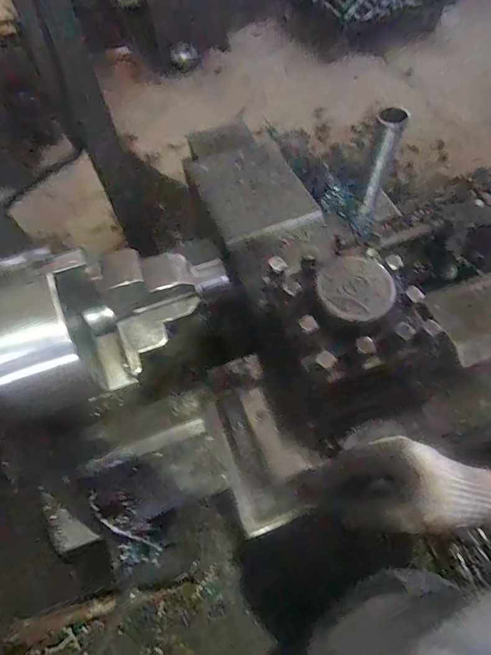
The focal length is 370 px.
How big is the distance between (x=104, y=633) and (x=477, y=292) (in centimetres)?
133.2

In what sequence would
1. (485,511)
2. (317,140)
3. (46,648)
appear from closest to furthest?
(485,511) → (46,648) → (317,140)

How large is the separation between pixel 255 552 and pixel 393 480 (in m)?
0.680

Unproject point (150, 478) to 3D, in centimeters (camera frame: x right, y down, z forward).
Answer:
(-15.7, 25.0, 60.5)

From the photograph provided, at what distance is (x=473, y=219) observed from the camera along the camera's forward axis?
2.264ft

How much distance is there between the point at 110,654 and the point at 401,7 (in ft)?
10.744

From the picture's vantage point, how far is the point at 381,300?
14.98 inches

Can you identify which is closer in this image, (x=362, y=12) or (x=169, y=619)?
(x=169, y=619)

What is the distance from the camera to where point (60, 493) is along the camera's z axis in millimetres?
566

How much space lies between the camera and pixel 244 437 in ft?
1.756

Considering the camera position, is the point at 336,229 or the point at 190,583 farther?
the point at 190,583

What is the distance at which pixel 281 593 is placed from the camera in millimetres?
823

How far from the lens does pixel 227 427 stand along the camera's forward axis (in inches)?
21.41

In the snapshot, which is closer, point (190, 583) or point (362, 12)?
point (190, 583)

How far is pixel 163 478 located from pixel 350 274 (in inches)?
17.86

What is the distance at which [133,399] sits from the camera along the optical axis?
2.310ft

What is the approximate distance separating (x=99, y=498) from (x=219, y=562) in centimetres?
82.0

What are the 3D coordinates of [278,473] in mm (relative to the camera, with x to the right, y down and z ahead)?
(46, 202, 508)

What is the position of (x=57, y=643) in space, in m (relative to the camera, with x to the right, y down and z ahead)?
(-0.531, 0.893, 1.034)

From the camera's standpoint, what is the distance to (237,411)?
1.806ft

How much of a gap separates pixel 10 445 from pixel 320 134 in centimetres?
219.6

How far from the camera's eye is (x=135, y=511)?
0.590 m

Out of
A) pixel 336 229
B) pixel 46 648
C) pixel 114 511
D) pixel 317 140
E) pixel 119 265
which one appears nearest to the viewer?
pixel 119 265
